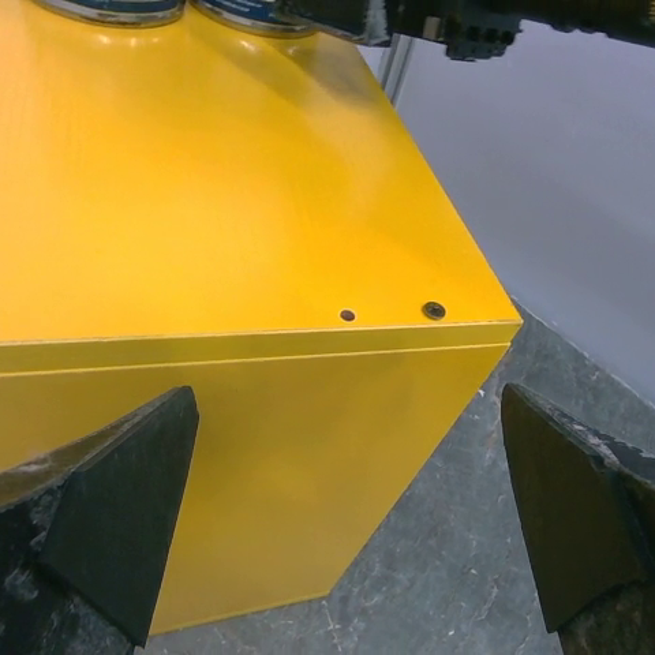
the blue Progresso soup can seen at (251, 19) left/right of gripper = left
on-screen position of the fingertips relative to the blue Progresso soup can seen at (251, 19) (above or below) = below
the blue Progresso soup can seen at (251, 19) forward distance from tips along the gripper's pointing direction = 24.5 centimetres
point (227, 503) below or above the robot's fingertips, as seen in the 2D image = below
